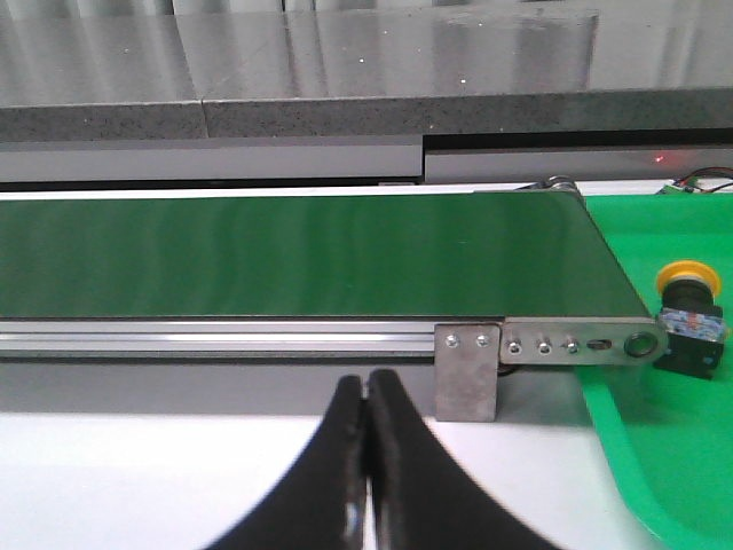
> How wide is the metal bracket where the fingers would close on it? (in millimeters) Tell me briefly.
About 33 mm, judging by the image.
